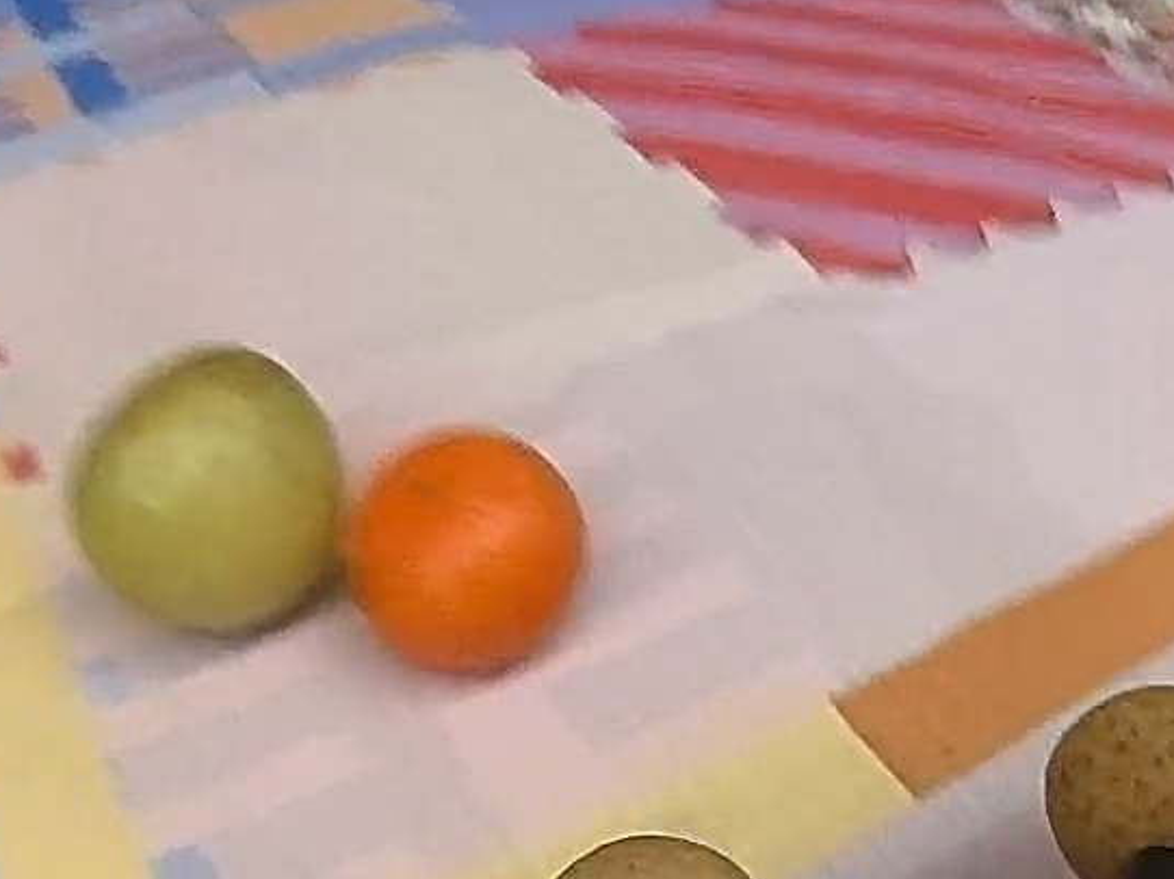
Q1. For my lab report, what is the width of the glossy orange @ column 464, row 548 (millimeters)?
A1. ~40 millimeters

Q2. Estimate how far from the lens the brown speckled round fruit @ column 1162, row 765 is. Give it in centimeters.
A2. ~13.5 centimeters

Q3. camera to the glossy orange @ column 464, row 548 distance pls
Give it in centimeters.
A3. ~21.3 centimeters

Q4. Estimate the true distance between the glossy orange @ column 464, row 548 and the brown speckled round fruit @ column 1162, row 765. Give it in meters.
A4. ~0.118 meters

